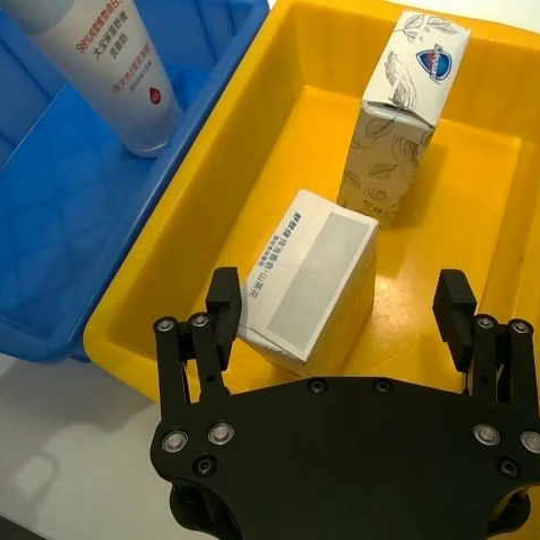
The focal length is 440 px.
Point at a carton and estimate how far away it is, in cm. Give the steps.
Position in the image: (414, 75)
Endpoints: (362, 100), (433, 131)
Span in the image = sqrt((433 - 362)^2 + (131 - 100)^2) = 77 px
Physical span: about 3.1 cm
Distance from the camera = focal length * physical span / span in the image = 440 * 3.1 / 77 = 17.7 cm
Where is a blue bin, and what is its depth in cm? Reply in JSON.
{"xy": [52, 201], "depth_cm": 30.4}
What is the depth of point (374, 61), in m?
0.28
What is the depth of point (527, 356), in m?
0.14
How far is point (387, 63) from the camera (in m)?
0.18
